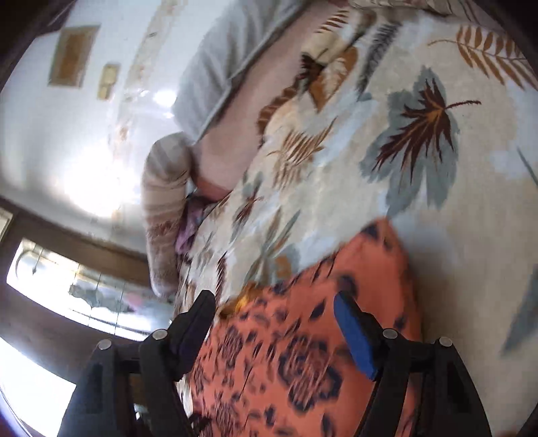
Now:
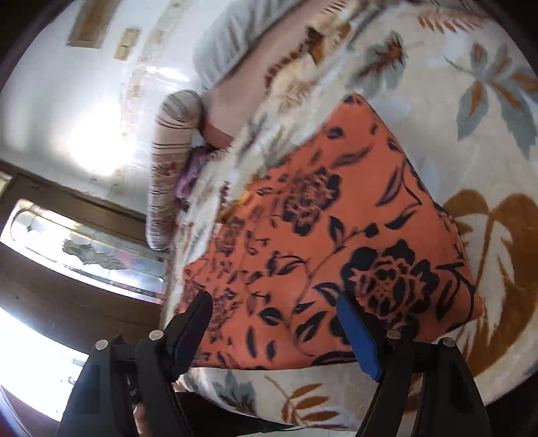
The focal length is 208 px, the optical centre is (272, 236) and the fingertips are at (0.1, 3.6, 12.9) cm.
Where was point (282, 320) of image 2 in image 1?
out of view
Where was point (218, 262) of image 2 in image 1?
[221, 369]
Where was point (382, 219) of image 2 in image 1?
out of view
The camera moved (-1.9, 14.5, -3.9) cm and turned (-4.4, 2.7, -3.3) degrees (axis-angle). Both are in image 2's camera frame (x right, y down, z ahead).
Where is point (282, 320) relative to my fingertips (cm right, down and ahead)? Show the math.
Same point in image 1: out of view, so can't triangulate
Estimated depth ≈ 15.4 cm
Right of the camera ≈ 0.7 cm
Down from the camera ≈ 6.6 cm
Offset = (right, down, depth) - fingertips = (0.7, 6.6, 15.4) - (0.1, 3.6, 12.9) = (0.6, 3.0, 2.5) cm
If I closed now, would that point be between the fingertips? no
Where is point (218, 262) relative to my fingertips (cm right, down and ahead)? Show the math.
Same point in image 1: (221, 369)
Lens distortion: too large to triangulate
Estimated depth ≈ 32.9 cm
Right of the camera ≈ -8.9 cm
Down from the camera ≈ 4.2 cm
Offset = (right, down, depth) - fingertips = (-8.9, 4.2, 32.9) - (0.1, 3.6, 12.9) = (-9.0, 0.6, 20.0) cm
If I closed now, would that point be between the fingertips? no
